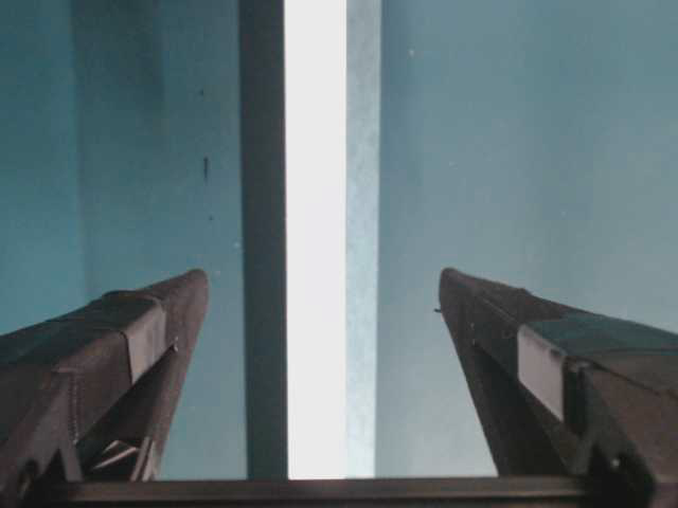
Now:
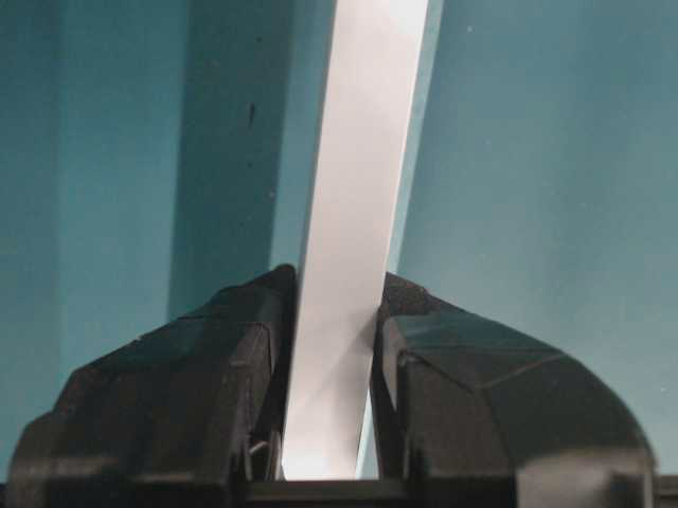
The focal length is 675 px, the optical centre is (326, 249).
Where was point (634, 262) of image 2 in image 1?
[606, 267]
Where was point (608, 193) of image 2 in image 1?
[562, 199]
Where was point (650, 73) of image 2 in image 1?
[578, 71]
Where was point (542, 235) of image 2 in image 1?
[503, 254]
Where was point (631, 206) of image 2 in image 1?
[590, 209]
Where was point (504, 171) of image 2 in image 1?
[450, 196]
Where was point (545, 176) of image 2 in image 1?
[492, 193]
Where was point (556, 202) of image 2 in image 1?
[510, 218]
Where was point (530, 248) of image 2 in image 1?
[493, 269]
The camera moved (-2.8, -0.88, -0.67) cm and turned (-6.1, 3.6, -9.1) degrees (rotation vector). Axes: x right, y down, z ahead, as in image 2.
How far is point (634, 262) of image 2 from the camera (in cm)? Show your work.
In image 1: (606, 267)
Lens distortion: small
Without the rotation = (606, 267) rotated by (6.1, -3.6, 9.1) degrees = (557, 236)
Shift in x = 557 - 634 = -77 px
Pixels from centre = 557 - 326 = 231 px
Depth = (focal length · move right - pixels from centre · move ahead) / shift = (675 · (-2.8) - 231 · (-0.67)) / (-77) = (-1890 - (-154.77)) / (-77) = -1735.23 / (-77) = 22.5 cm
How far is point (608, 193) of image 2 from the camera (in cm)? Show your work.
In image 1: (562, 199)
Lens distortion: small
Without the rotation = (562, 199) rotated by (6.1, -3.6, 9.1) degrees = (528, 162)
Shift in x = 528 - 608 = -80 px
Pixels from centre = 528 - 326 = 202 px
Depth = (focal length · move right - pixels from centre · move ahead) / shift = (675 · (-2.8) - 202 · (-0.67)) / (-80) = (-1890 - (-135.34)) / (-80) = -1754.66 / (-80) = 21.9 cm
